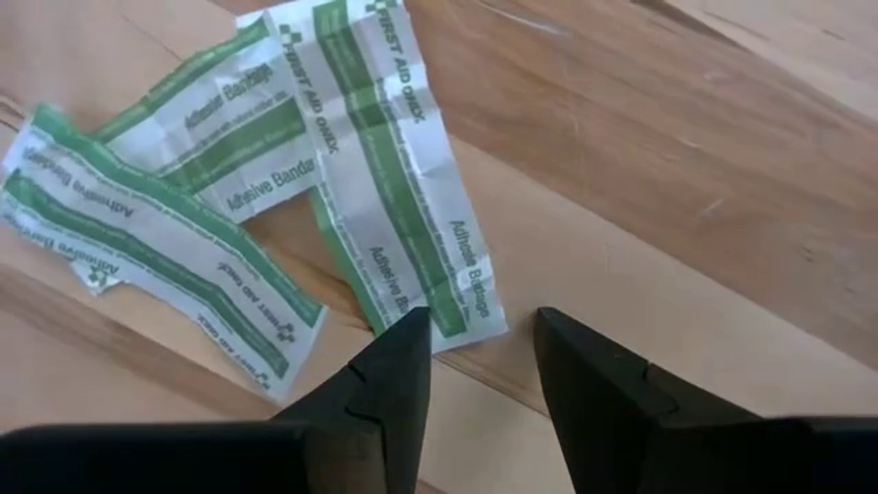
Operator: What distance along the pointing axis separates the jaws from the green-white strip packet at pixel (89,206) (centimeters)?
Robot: 1.1 cm
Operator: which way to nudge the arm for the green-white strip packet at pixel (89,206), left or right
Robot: left
